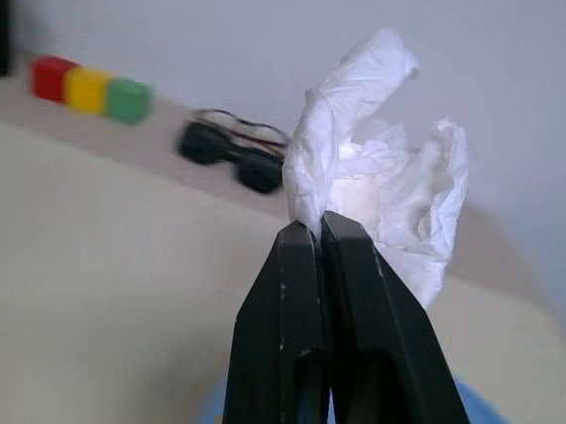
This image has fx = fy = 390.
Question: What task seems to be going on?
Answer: picking up a crumpled tissue

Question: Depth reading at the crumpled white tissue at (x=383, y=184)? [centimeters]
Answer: 13.7 cm.

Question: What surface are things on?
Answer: They are on a light beige tabletop next to a pale wall.

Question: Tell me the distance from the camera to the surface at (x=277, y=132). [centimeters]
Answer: 57.2 cm.

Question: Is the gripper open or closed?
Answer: The gripper is closed.

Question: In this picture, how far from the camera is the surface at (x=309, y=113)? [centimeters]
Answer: 10.2 cm.

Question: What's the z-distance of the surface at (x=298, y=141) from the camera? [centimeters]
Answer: 9.9 cm.

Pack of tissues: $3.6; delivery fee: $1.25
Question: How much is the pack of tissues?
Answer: $3.6

